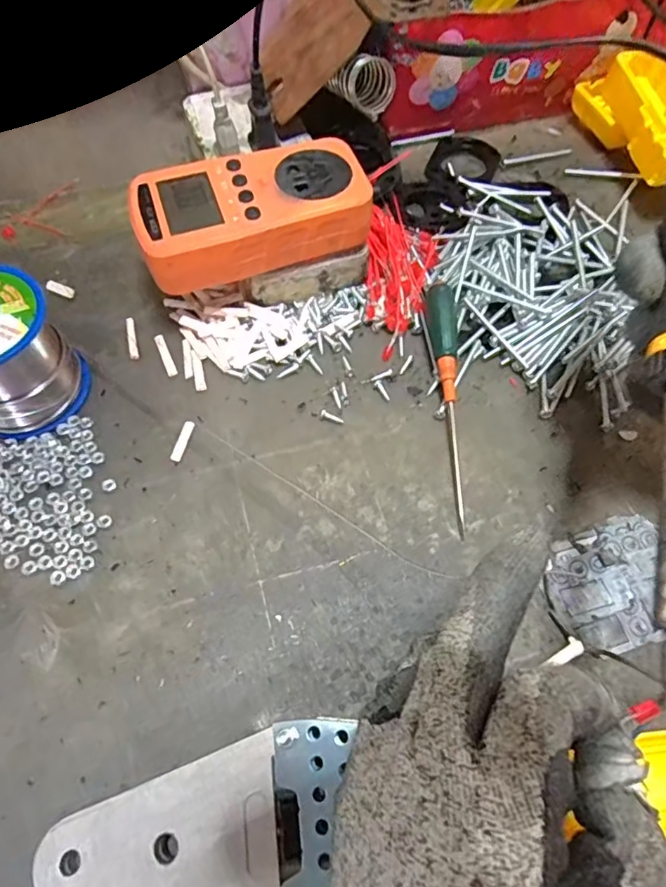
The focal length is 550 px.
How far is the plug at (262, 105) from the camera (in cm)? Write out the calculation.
Edge pixels: (252, 70), (273, 148)
Physical size ~ 5.2 cm
Size in the image = sqrt((273 - 252)**2 + (148 - 70)**2) = 81 px
Depth = focal length * physical size / size in the image = 550 * 5.2 / 81 = 35.3 cm
